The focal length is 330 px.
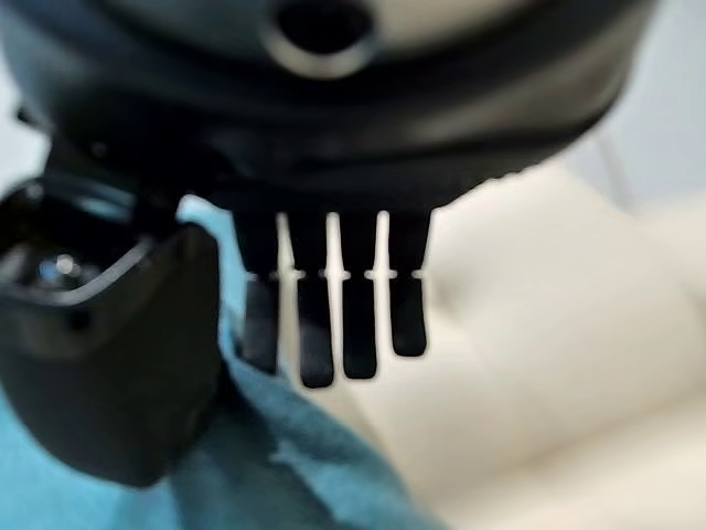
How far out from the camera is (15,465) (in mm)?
103

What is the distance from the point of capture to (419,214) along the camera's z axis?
0.09 m

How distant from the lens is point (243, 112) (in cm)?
4.5

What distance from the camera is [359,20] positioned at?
0.04 m

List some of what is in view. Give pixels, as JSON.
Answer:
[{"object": "cloth", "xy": [288, 476]}]

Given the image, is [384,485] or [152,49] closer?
[152,49]

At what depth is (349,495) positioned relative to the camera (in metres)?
0.08

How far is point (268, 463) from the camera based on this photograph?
0.267ft

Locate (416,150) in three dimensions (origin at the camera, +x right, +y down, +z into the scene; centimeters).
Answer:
(1.0, -2.0, 5.4)

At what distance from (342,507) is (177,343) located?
0.05m

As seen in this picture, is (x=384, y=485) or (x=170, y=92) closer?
(x=170, y=92)

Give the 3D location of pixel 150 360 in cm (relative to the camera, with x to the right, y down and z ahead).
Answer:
(-3.8, 1.6, 6.3)

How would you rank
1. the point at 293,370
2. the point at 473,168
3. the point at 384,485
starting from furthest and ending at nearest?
1. the point at 293,370
2. the point at 384,485
3. the point at 473,168

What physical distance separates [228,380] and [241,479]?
0.03 metres

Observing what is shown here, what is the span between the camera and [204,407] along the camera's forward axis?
8.1 centimetres

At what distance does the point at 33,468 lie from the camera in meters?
0.10

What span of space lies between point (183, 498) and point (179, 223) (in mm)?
66
